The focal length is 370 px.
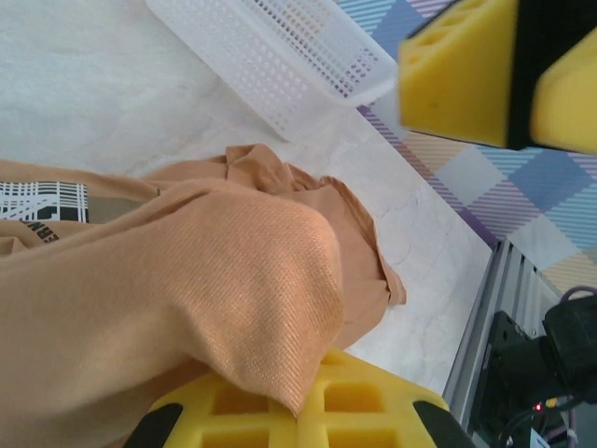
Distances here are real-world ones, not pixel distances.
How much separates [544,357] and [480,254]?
228 mm

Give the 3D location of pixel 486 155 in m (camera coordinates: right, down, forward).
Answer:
(0.338, -0.122, 0.636)

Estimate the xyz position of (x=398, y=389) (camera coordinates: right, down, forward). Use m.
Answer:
(0.019, 0.029, 0.065)

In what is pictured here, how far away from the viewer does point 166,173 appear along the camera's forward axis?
1.086ft

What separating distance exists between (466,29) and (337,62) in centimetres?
53.5

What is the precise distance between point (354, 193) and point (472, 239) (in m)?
0.249

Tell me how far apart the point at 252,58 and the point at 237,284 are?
41.0cm

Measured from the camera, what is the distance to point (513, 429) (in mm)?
380

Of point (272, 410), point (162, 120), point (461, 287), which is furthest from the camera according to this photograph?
point (461, 287)

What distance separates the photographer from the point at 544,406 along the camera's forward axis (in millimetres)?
397

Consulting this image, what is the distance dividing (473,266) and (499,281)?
0.182ft

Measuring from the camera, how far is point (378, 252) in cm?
42.4

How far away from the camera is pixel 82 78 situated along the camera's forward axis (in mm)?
361

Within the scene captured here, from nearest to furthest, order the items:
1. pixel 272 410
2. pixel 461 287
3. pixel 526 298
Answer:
pixel 272 410
pixel 461 287
pixel 526 298

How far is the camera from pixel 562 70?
7.5 centimetres

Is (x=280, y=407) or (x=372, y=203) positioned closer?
(x=280, y=407)

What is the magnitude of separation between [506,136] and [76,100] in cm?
36.1

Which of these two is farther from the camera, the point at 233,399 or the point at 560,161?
the point at 560,161

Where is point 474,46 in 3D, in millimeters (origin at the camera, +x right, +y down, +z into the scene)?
(59, -59, 119)

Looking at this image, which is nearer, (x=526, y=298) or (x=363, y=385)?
(x=363, y=385)

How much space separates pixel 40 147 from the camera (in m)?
0.297

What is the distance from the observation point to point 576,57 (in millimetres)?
75

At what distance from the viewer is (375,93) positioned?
449 millimetres
